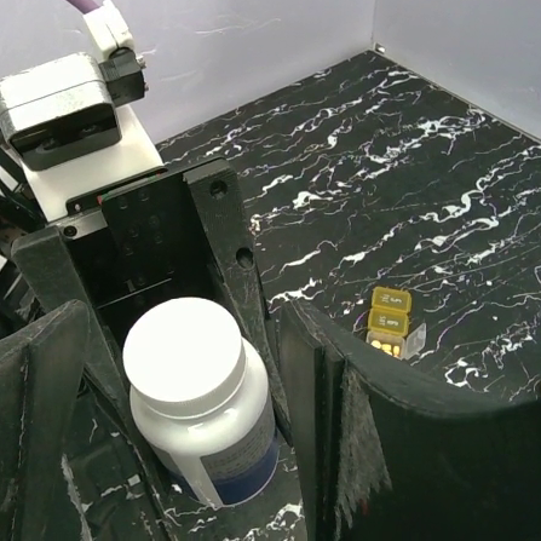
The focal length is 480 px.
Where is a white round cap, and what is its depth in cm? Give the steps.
Pixel: (182, 352)
Opposite edges: (131, 384), (239, 330)
Apparent size = sqrt((239 - 131)^2 + (384 - 330)^2) = 121 px
Real size ≈ 3.7 cm
Distance from the camera = focal length * real size / apparent size = 480 * 3.7 / 121 = 14.7 cm
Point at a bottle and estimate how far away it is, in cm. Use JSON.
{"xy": [201, 407], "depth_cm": 14.5}
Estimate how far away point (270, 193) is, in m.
0.704
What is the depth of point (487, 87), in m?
0.765
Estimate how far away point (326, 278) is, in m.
0.593
